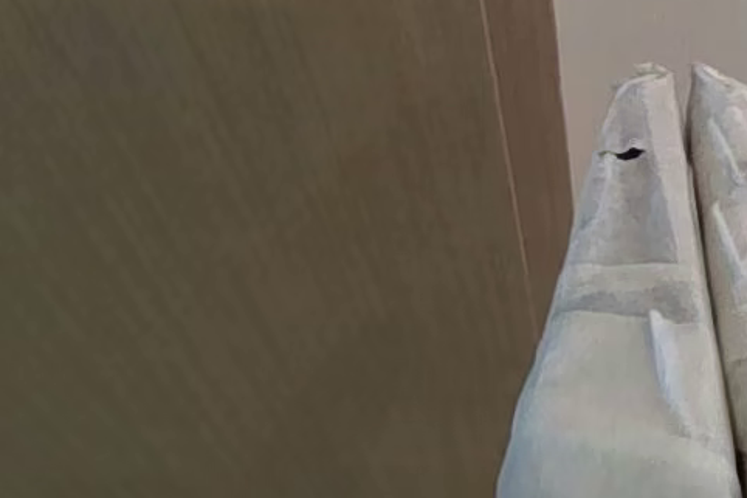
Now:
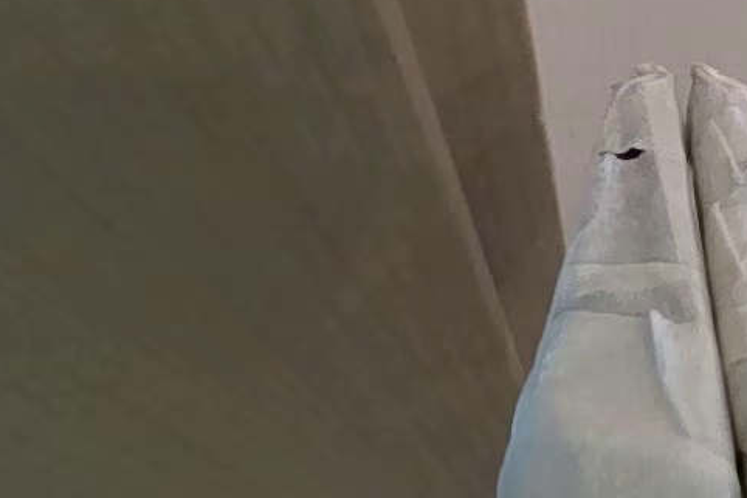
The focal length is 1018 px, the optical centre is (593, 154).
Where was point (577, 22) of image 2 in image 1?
[581, 125]
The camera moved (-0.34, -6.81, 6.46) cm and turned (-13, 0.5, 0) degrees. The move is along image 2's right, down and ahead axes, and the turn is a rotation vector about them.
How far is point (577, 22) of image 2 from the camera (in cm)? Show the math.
Same point in image 1: (581, 125)
Lens distortion: small
Corrected for the turn = (581, 125) rotated by (13, -0.5, 0) degrees = (572, -112)
Parallax in y = -112 − 22 = -134 px
Pixels from centre = -112 − 154 = -266 px
Depth = (focal length × move down − pixels from centre × move ahead) / parallax = (1018 × (-6.81) − (-266) × 6.46) / (-134) = (-6932.58 − (-1718.36)) / (-134) = -5214.22 / (-134) = 38.9 cm
